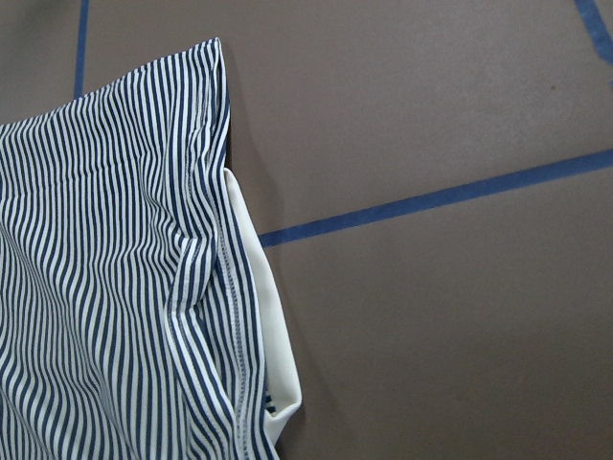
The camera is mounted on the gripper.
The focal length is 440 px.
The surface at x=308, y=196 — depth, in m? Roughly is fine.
0.30
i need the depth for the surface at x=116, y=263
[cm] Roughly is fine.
32
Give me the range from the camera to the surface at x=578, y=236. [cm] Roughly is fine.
23
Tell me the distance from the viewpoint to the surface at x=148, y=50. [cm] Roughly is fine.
40
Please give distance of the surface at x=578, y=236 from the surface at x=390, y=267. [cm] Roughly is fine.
10
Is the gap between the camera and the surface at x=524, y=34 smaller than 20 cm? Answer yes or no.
no
